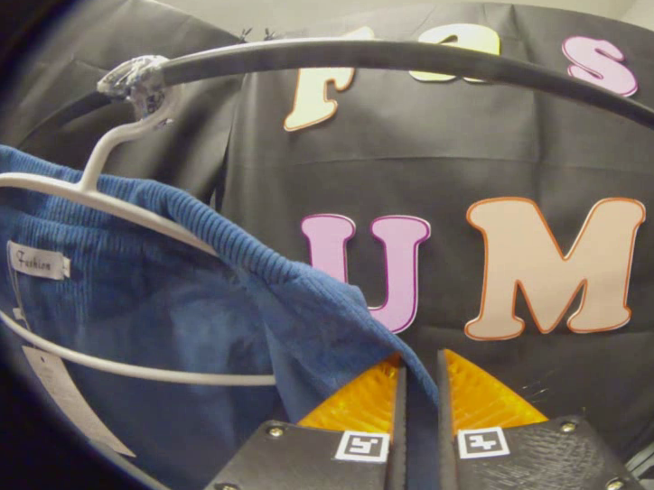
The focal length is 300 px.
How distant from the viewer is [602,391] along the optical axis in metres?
0.315

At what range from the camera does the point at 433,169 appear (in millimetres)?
510

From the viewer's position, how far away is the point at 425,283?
0.514 meters

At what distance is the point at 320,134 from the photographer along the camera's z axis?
67.5 cm

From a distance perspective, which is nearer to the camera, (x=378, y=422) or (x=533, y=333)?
(x=378, y=422)

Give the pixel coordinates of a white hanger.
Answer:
[110, 208]

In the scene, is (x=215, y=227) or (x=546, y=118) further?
(x=546, y=118)

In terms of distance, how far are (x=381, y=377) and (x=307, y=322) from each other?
0.158 feet

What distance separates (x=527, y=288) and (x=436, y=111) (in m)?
0.456

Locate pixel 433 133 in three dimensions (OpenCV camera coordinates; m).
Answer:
(0.206, -0.265, 0.522)

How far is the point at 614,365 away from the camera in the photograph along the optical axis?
1.013ft

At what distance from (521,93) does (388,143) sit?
328 mm

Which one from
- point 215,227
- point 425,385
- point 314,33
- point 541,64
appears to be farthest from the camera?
point 314,33

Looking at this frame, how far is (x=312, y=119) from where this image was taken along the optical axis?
695 mm

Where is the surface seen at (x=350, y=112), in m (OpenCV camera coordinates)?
(0.038, -0.364, 0.636)

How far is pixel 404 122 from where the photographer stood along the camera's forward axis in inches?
22.04

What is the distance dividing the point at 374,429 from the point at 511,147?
0.565 metres

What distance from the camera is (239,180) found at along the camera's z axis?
78.5 cm
